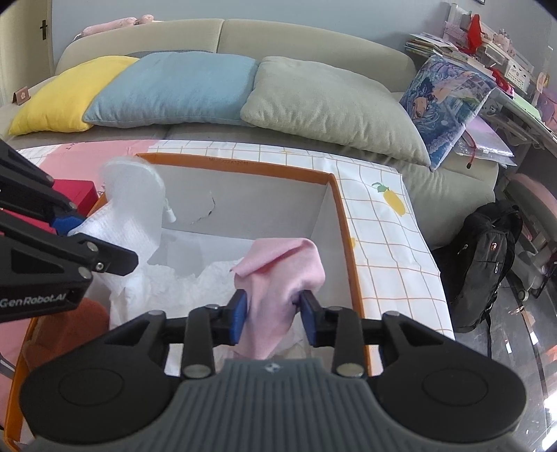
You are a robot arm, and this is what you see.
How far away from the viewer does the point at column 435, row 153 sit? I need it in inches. 23.4 in
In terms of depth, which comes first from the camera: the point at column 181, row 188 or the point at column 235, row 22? the point at column 181, row 188
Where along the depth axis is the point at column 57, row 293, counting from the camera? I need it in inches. 2.7 in
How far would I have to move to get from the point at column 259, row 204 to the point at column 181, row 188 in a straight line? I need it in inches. 3.5 in
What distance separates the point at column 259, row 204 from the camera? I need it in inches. 11.4 in
